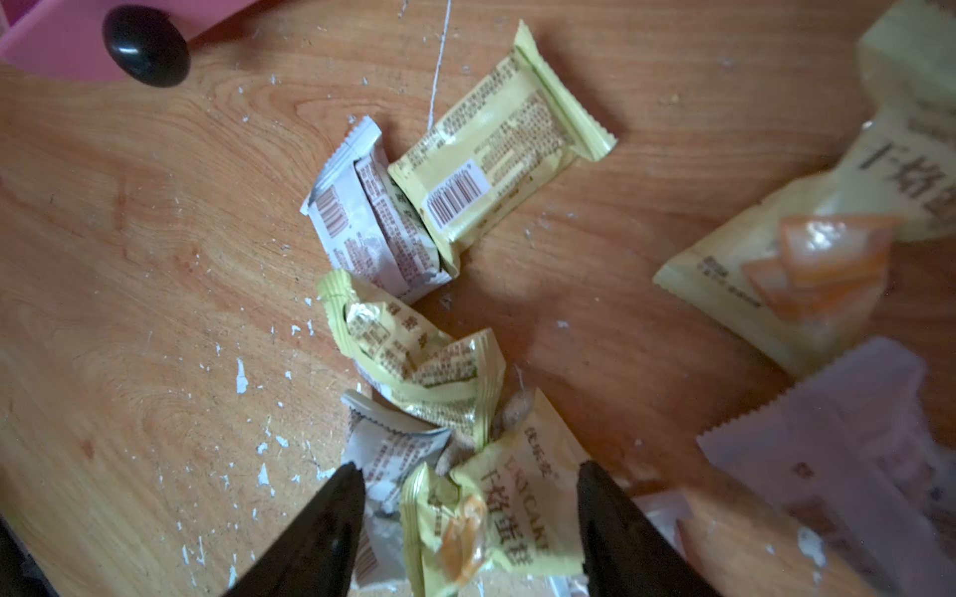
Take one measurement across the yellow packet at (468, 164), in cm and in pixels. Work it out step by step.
Actual span ~ 7.0 cm
Edges: (416, 207), (564, 87)
Span in the image = sqrt((564 - 416)**2 + (207 - 87)**2) = 191 px
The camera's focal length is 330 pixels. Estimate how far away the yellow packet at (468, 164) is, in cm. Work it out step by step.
Distance from the camera = focal length * actual span / span in the image = 330 * 7.0 / 191 = 12.1 cm
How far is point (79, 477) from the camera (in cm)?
27.1
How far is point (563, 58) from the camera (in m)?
0.140
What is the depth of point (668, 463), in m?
0.125
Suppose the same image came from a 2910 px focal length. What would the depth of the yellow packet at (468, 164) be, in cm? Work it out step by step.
Distance from the camera = focal length * actual span / span in the image = 2910 * 7.0 / 191 = 106.6 cm
